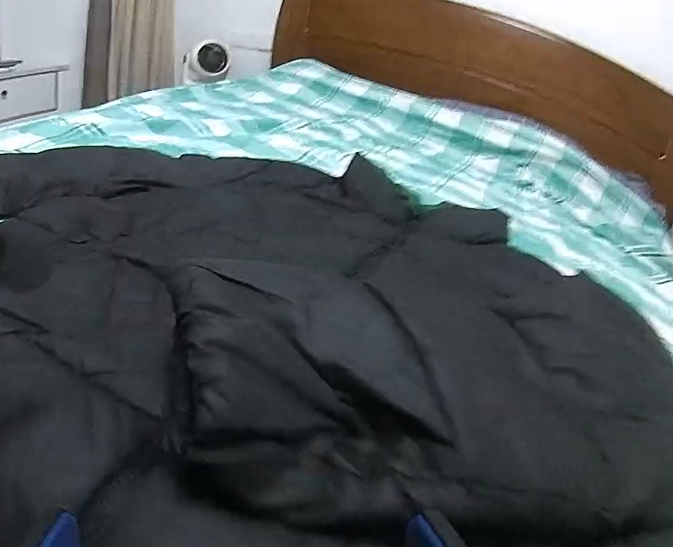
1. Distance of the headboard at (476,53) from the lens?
1.74 meters.
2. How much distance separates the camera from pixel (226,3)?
2.21 meters.
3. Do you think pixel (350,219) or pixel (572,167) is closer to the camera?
Pixel (350,219).
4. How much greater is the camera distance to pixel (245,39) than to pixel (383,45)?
0.37 meters.
